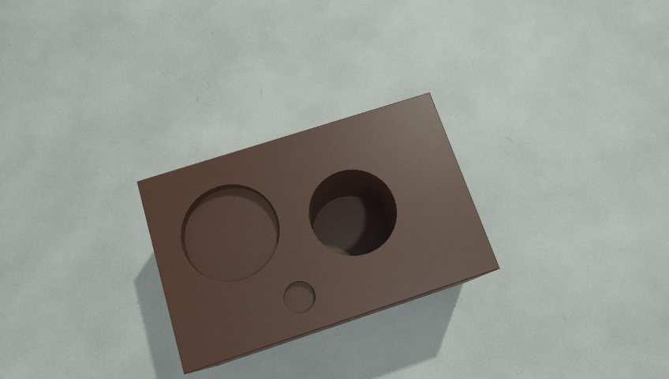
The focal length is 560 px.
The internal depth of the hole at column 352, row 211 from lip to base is 0.047 metres.
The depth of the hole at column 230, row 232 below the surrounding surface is 0.006 metres.
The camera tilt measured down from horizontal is 75°.
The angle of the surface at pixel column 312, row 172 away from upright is 90°.
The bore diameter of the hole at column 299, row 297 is 0.013 metres.
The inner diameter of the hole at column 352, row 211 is 0.037 metres.
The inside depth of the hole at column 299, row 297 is 0.004 metres.
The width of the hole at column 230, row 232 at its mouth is 0.041 metres.
